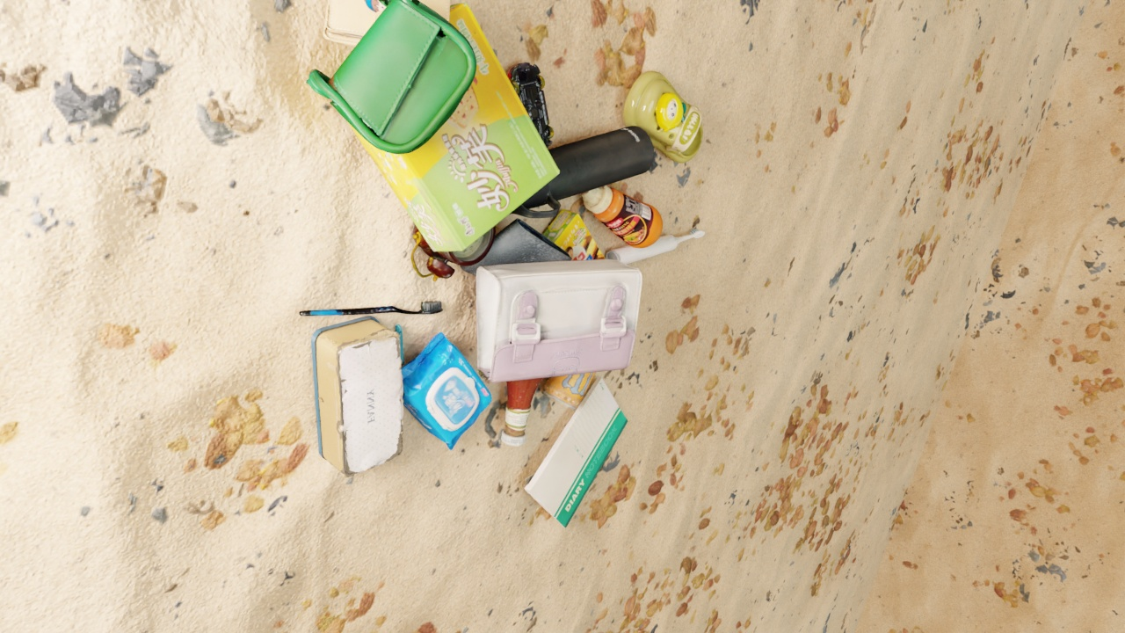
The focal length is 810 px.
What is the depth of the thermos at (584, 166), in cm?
103.5
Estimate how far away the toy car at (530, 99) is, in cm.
97.5
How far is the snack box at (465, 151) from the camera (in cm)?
85.0
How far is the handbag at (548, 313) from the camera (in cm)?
101.3
